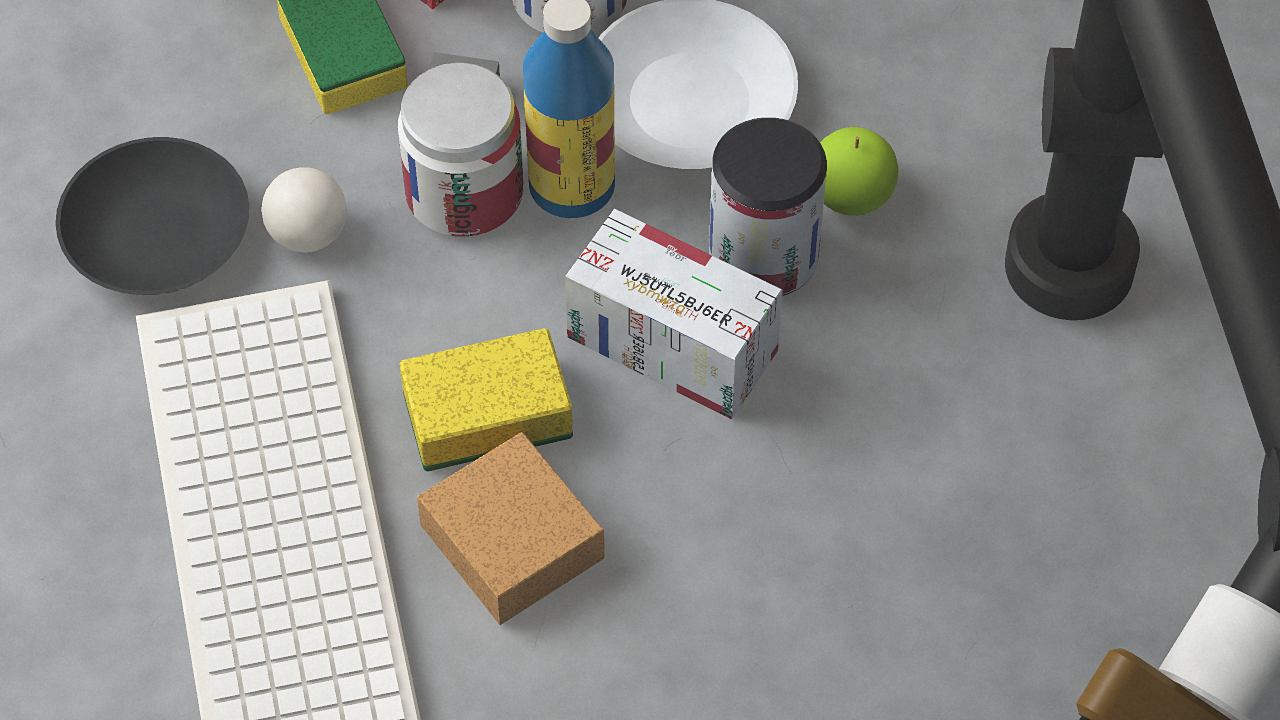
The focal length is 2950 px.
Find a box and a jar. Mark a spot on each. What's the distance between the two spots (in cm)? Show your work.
Box: pixel (511, 527), depth ≈ 183.6 cm
Jar: pixel (461, 149), depth ≈ 191.8 cm
Offset in the image plane ≈ 24.4 cm
Depth offset = 191.8 − 183.6 = 8.2 cm
Total distance = √(offset in the image plane² + depth offset²) = √(24.4² + 8.2²) = 25.7 cm
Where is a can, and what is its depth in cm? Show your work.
Pixel: (768, 201)
Opposite edges: (759, 278), (773, 118)
Apparent size = √((773 − 759)² + (278 − 118)²) = 161 px
Actual size ≈ 10.6 cm
Distance = focal length × actual size ÷ apparent size = 2950 × 10.6 ÷ 161 = 194.2 cm
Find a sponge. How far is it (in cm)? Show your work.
Pixel: (486, 398)
Opposite edges: (410, 416), (564, 381)
Apparent size = √((564 − 410)² + (416 − 381)²) = 158 px
Actual size ≈ 10.1 cm
Distance = focal length × actual size ÷ apparent size = 2950 × 10.1 ÷ 158 = 188.6 cm
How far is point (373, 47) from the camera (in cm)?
204.6
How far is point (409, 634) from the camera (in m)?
1.84
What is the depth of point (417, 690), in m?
1.82
